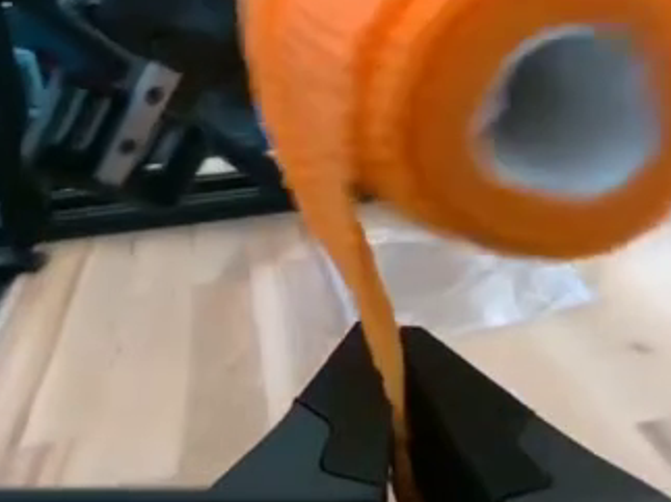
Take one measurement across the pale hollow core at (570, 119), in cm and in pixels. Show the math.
Physical size: about 1.7 cm
Edge pixels: (570, 30), (570, 191)
Apparent size = 191 - 30 = 161 px
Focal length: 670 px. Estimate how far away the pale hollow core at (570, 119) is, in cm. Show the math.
Distance from the camera = focal length * physical size / apparent size = 670 * 1.7 / 161 = 7.1 cm
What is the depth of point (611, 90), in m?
0.07
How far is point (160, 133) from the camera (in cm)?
22.7
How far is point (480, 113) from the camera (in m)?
0.07
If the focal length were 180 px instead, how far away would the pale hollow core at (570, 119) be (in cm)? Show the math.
Distance from the camera = focal length * physical size / apparent size = 180 * 1.7 / 161 = 1.9 cm
